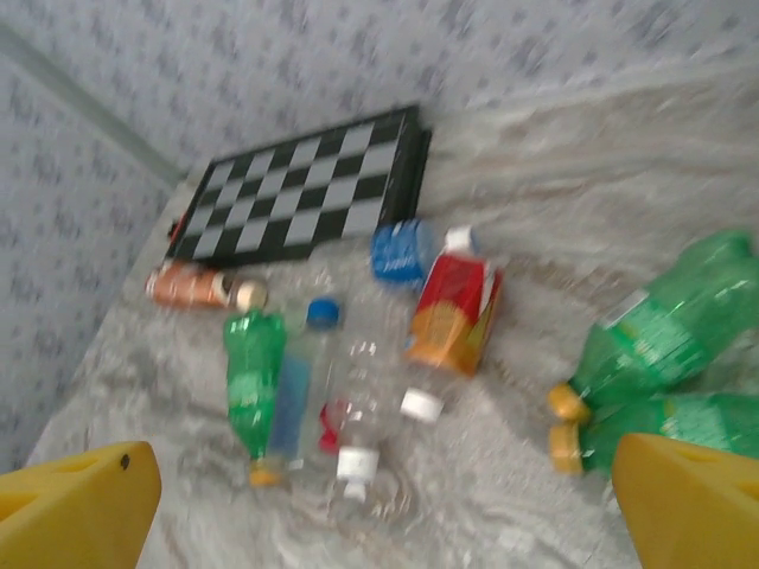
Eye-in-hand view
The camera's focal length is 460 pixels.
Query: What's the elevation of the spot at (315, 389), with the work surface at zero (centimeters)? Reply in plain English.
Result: Relative to the work surface, the height of the spot at (315, 389) is 4.4cm.
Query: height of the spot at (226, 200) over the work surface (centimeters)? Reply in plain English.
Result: Measured up from the work surface, the spot at (226, 200) is at 4.1cm.
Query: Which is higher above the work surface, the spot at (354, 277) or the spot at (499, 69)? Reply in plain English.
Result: The one that's higher is the spot at (354, 277).
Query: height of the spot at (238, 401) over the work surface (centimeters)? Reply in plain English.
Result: The spot at (238, 401) is 5.8cm above the work surface.
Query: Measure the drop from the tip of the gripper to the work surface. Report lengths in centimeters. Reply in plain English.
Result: The tool tip's height over the work surface is 26.7cm.
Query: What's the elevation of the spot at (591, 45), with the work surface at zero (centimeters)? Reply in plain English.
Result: Relative to the work surface, the height of the spot at (591, 45) is 2.9cm.
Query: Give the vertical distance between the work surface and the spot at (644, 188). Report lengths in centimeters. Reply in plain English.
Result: The spot at (644, 188) is 0.0cm above the work surface.
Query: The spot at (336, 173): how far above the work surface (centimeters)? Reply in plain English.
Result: Relative to the work surface, the height of the spot at (336, 173) is 4.1cm.
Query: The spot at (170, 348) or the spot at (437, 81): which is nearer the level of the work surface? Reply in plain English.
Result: Of the spot at (170, 348) and the spot at (437, 81), the spot at (170, 348) is lower.
